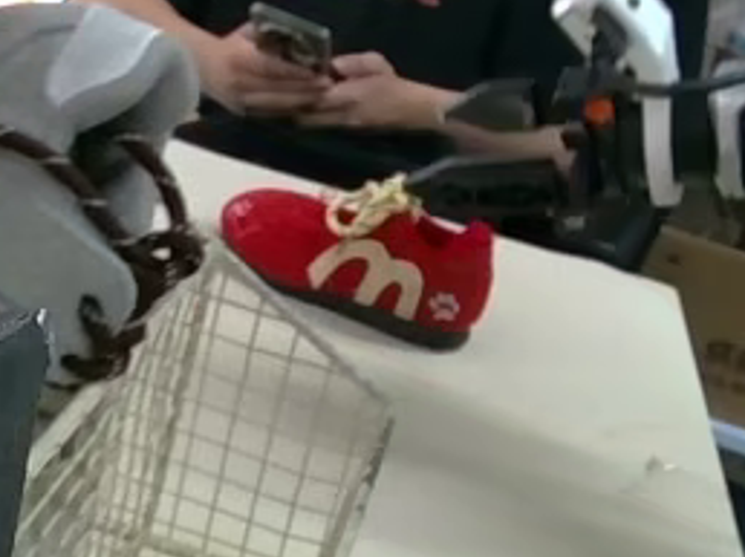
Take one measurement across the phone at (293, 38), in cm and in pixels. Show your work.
Physical size ≈ 7.5 cm
Endpoints: (255, 24), (330, 53)
Size in pixels = √((330 − 255)² + (53 − 24)²) = 80 px
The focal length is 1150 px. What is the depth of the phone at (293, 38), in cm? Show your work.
Depth = focal length × physical size / size in pixels = 1150 × 7.5 / 80 = 107.8 cm
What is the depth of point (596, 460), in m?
0.563
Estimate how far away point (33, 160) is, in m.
0.239
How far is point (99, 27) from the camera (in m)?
0.253
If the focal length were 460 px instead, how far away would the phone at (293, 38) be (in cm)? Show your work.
Depth = focal length × physical size / size in pixels = 460 × 7.5 / 80 = 43.1 cm
